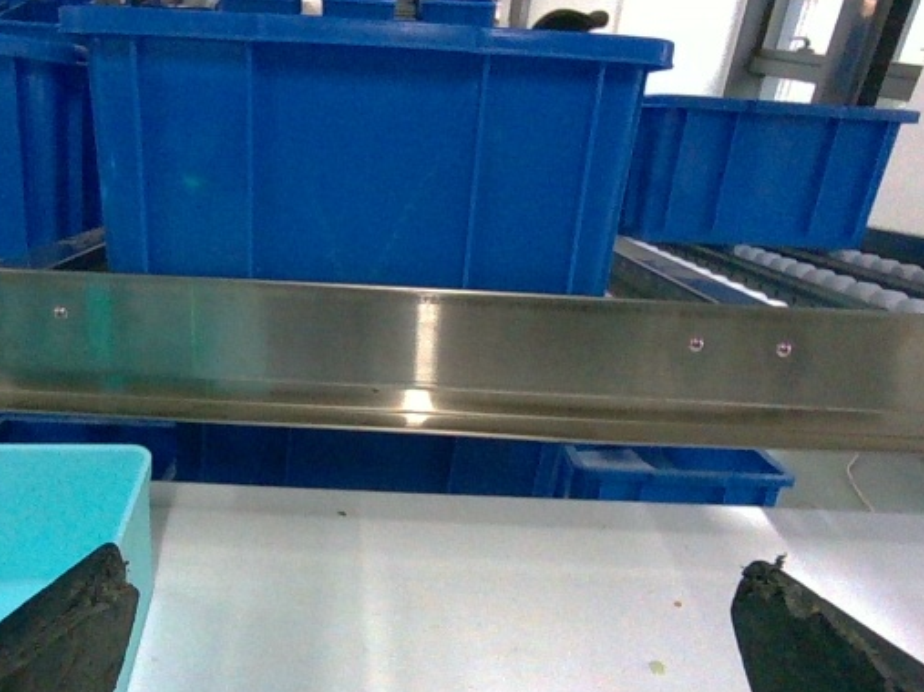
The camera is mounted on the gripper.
1. Tell me the along-axis distance from the gripper's tips to the big dark blue bin at (352, 146).
A) 11.8 centimetres B) 21.3 centimetres C) 38.4 centimetres D) 69.4 centimetres
C
2. Determine if the big dark blue bin at (352, 146) is positioned left of the end effector.
A) No B) Yes
B
